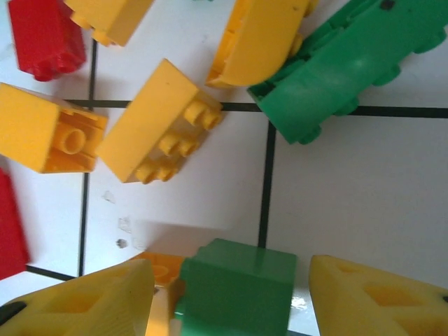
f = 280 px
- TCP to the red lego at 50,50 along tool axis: 3.3 in
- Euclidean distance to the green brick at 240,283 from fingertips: 0.2 in
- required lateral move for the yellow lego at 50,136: left
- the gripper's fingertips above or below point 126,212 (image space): below
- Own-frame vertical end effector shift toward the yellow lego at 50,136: up
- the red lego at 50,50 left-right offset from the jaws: left by 3.6 in
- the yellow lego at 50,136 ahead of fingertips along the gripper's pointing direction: 1.8 in
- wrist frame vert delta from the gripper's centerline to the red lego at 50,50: up by 2.6 in
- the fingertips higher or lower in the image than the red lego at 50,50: lower
